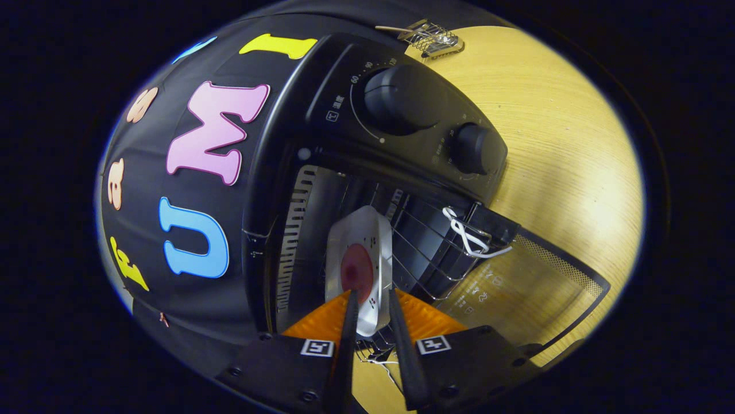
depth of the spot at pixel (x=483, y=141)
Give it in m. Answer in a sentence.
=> The estimated depth of the spot at pixel (x=483, y=141) from the camera is 0.087 m.
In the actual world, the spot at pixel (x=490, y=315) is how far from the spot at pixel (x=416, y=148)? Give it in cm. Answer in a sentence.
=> The distance of the spot at pixel (x=490, y=315) from the spot at pixel (x=416, y=148) is about 18.8 cm.
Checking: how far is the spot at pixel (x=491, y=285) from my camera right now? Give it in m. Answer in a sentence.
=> The spot at pixel (x=491, y=285) is at a depth of 0.144 m.
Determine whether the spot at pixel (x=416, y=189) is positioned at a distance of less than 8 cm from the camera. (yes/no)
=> no
